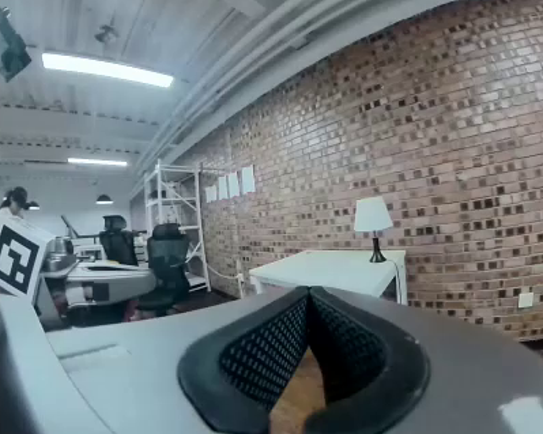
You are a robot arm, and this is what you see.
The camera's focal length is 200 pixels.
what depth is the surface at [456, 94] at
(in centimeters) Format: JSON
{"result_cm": 77.7}
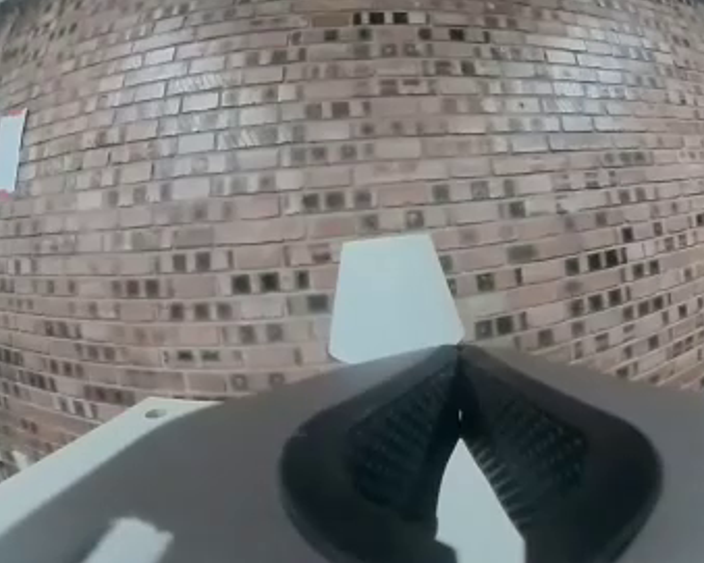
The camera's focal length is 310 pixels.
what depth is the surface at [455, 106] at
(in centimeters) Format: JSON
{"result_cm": 71.3}
